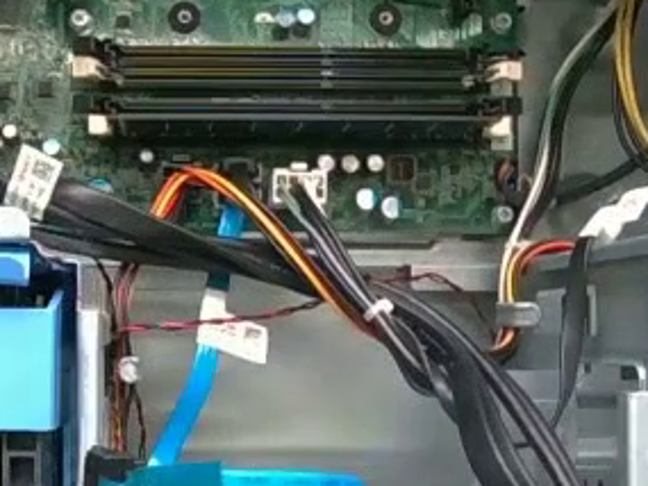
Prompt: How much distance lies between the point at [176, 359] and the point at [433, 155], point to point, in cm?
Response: 12.3 cm

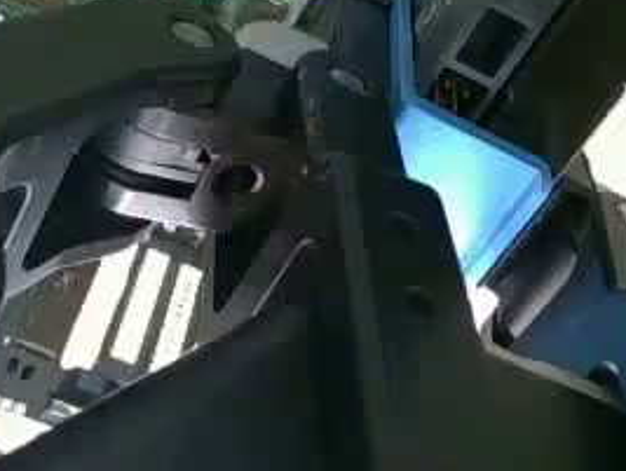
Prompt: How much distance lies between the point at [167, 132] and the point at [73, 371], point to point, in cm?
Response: 39.0 cm

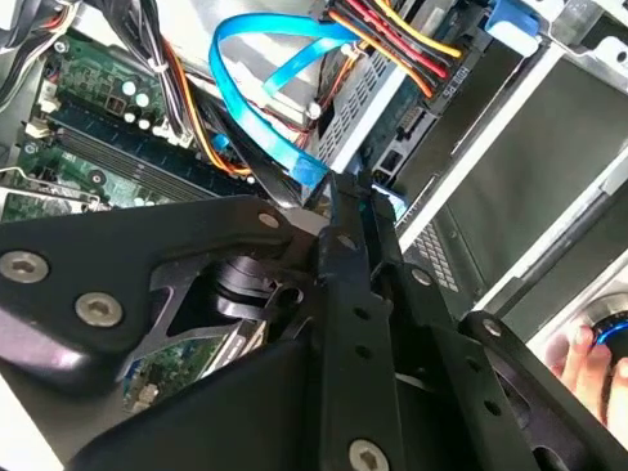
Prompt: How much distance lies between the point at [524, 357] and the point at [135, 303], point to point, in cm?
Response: 8.3 cm

